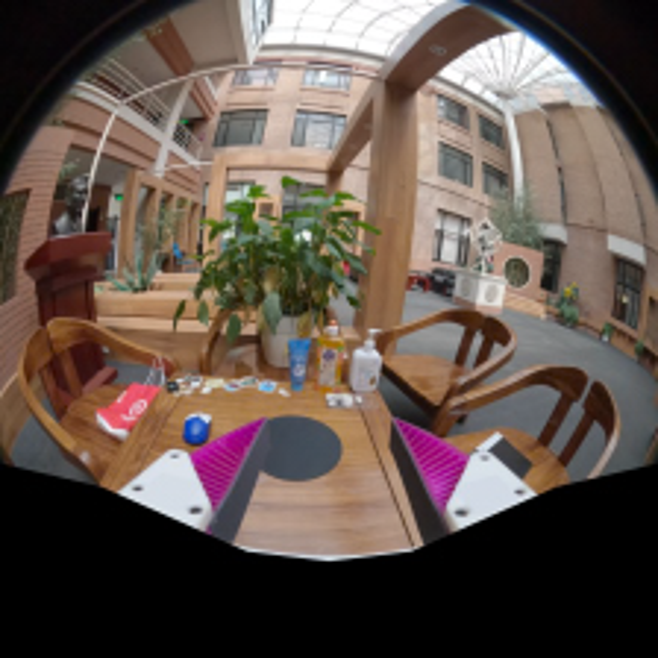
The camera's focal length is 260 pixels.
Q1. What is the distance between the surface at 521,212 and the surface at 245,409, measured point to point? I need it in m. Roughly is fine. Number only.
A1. 9.7

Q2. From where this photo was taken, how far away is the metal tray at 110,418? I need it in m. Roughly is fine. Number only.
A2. No metal tray in this image

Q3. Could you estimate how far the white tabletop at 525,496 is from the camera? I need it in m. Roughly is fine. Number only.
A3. Not in view

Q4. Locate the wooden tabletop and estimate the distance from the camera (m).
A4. 309,486, 0.4 meters

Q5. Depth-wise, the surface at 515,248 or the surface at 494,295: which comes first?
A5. surface at 494,295

